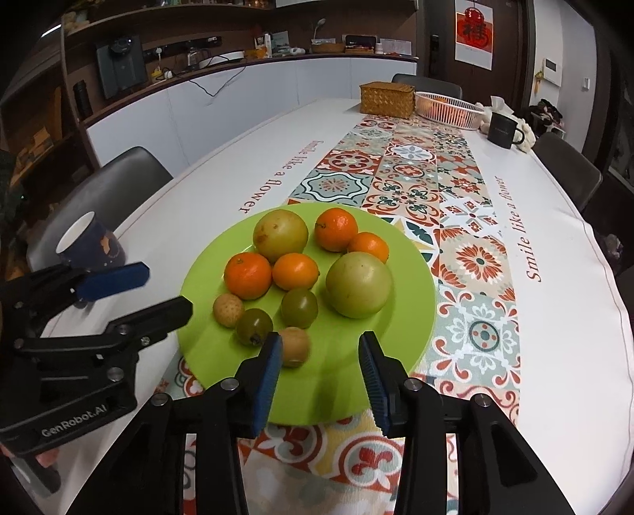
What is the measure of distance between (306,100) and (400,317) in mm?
1955

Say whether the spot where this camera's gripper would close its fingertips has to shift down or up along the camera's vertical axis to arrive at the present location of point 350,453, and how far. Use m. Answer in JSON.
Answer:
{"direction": "down", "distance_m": 0.082}

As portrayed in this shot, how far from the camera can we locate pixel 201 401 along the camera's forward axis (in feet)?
0.234

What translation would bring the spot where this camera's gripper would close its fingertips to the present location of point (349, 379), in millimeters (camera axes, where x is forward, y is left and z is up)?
(20, -18, -34)

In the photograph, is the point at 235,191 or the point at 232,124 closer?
the point at 235,191

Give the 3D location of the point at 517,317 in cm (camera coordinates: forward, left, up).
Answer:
(17.8, -19.2, -4.4)

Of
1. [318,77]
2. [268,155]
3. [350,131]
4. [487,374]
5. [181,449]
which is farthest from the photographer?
[318,77]

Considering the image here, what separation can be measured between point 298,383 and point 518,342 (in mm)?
195

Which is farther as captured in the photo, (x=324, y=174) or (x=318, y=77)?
(x=318, y=77)

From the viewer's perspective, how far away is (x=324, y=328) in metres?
0.186

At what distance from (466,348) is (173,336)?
10.09 inches

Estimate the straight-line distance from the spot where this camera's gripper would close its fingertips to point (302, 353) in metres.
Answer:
0.034

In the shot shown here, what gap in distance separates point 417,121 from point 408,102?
6.7 centimetres

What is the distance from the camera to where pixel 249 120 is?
117.3 centimetres

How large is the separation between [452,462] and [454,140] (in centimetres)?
65.7

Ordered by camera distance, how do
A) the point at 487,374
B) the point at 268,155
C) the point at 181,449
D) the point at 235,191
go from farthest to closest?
the point at 268,155 > the point at 235,191 > the point at 487,374 > the point at 181,449

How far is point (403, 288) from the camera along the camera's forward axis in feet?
0.632

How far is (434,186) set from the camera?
0.326 metres

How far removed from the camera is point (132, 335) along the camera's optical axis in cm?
8.4

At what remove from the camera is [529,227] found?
0.263 metres

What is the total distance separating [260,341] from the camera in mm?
164

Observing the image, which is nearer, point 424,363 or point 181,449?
point 181,449

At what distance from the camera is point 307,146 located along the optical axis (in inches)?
17.67

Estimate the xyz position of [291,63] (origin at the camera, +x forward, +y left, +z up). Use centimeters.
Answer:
(127.0, 21.1, 151.2)

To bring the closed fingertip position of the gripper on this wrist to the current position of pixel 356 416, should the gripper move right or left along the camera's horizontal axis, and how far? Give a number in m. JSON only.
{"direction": "right", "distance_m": 0.023}

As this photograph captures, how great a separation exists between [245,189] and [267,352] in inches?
12.11

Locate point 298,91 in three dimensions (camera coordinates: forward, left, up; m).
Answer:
(1.508, 0.171, 1.407)
